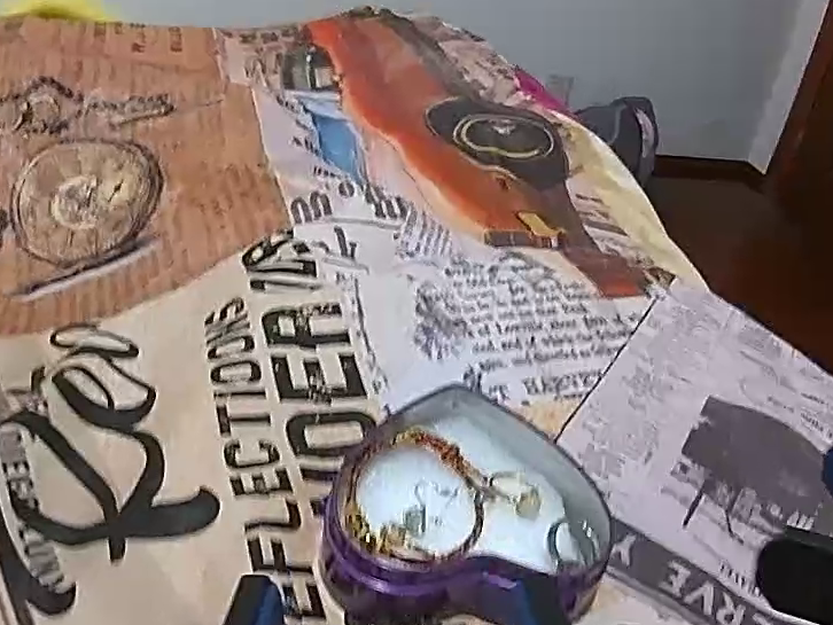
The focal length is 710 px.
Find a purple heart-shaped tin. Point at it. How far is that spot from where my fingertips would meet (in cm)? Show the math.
Where the fingertips would meet: at (397, 601), depth ≈ 13.1 cm
Purple heart-shaped tin: at (464, 516), depth ≈ 25.1 cm
Ahead = object depth − fingertip depth = 25.1 − 13.1 = 12.0 cm
Right of the fingertips ≈ 2.4 cm
Down from the fingertips ≈ 0.1 cm
Total distance = √(ahead² + right² + down²) = √(12.0² + 2.4² + 0.1²) = 12.2 cm
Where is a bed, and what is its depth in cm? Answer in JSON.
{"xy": [122, 413], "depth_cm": 31.9}
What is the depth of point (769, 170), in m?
1.984
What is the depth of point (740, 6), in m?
1.596
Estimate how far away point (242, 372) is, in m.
0.310
